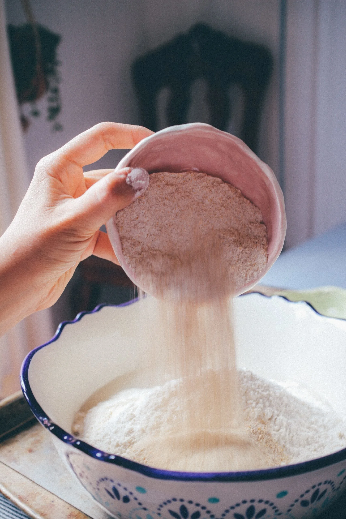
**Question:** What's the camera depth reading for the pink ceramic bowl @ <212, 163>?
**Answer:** ~0.420 metres

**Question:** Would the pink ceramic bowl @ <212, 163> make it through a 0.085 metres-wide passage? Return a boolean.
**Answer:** False

